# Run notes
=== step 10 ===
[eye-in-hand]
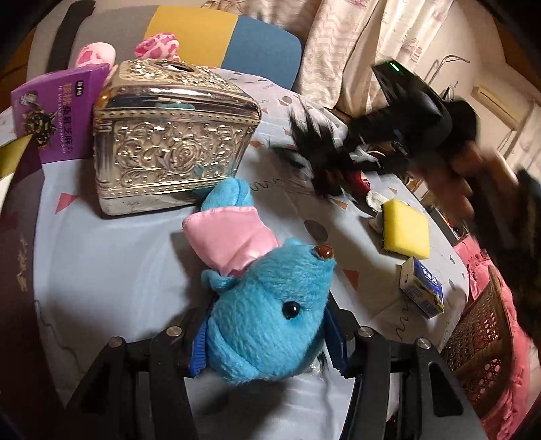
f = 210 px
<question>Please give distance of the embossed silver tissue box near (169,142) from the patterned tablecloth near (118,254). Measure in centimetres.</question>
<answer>8.1</answer>
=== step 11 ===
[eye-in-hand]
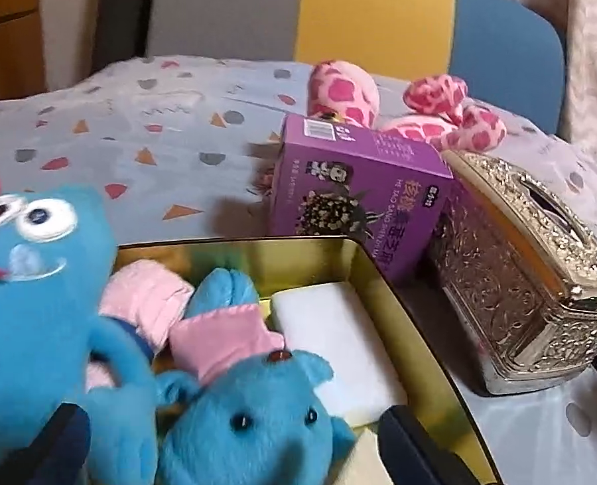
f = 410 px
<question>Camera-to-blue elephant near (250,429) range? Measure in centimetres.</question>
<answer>13.9</answer>
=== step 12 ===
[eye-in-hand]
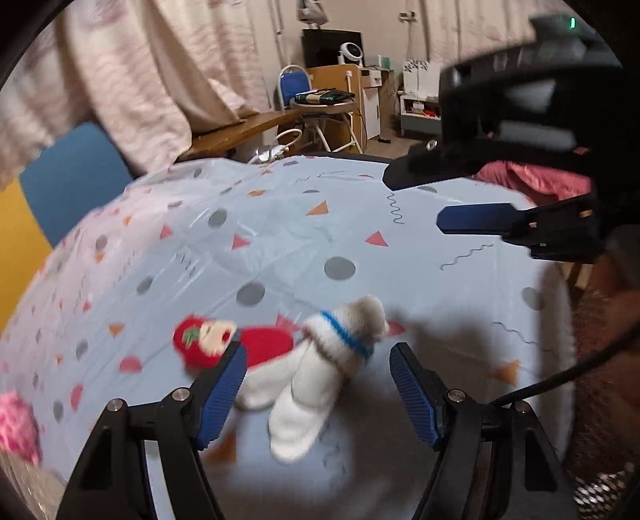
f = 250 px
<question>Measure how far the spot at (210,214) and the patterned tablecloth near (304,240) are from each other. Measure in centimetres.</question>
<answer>14.8</answer>
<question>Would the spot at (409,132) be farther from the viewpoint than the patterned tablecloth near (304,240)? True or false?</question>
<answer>True.</answer>
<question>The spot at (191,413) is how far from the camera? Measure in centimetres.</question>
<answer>6.6</answer>
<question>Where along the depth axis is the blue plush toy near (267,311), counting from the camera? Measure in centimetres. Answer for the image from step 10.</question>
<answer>8.3</answer>
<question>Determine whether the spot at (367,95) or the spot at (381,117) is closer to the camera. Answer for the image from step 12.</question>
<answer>spot at (367,95)</answer>
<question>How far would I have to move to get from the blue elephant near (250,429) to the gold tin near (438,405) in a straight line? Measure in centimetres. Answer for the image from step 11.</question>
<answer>9.7</answer>
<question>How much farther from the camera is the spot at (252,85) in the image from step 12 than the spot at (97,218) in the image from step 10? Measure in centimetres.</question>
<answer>82.6</answer>
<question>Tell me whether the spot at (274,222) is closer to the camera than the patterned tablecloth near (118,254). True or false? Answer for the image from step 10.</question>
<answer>False.</answer>
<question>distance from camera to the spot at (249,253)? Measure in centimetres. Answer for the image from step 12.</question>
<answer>27.6</answer>
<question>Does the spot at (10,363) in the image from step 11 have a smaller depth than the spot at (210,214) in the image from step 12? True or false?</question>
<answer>True.</answer>
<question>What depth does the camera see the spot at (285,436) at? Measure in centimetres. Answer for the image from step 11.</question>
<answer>14.2</answer>
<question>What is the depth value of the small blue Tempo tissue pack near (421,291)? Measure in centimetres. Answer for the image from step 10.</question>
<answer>18.7</answer>
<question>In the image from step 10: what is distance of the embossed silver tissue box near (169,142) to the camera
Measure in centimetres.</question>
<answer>10.9</answer>
